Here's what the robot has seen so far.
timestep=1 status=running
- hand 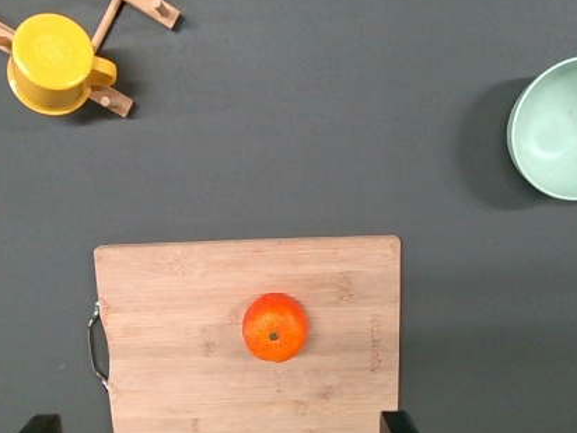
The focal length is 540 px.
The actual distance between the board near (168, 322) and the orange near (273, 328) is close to 13.4 centimetres.
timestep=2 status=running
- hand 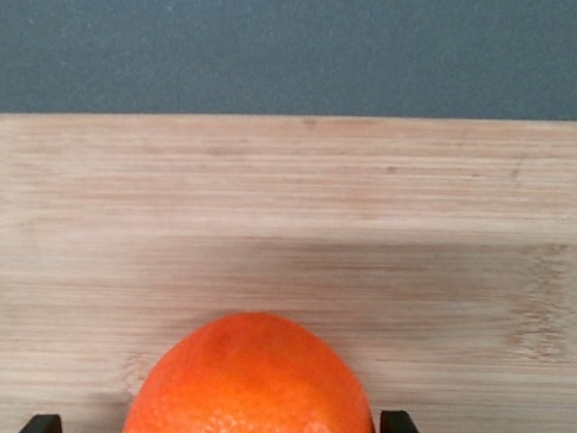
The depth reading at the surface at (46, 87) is 16.4 centimetres.
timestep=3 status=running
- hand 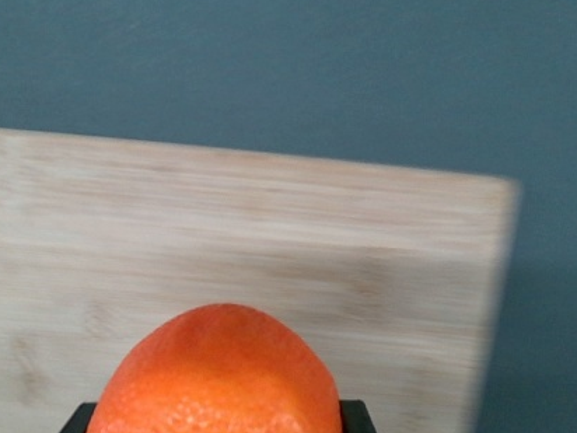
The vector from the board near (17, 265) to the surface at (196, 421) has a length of 15.9 centimetres.
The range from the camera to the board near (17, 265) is 23.9 centimetres.
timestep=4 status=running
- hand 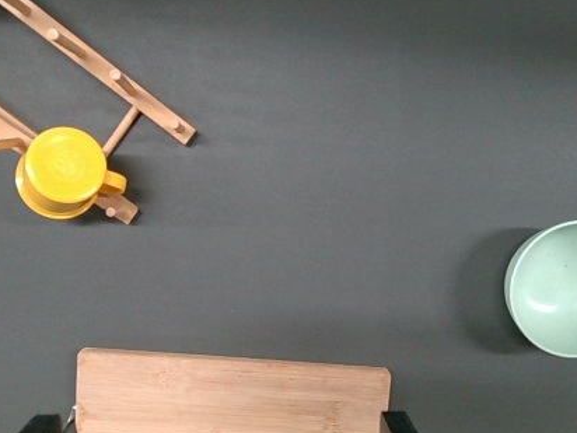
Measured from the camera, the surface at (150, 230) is 56.2 centimetres away.
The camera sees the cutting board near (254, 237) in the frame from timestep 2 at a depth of 16.0 centimetres.
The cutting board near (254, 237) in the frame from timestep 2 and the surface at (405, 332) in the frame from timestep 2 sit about 5.4 centimetres from each other.
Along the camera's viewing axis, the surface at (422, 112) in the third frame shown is 24.7 centimetres out.
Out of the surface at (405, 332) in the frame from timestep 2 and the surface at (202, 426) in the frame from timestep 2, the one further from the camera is the surface at (405, 332) in the frame from timestep 2.
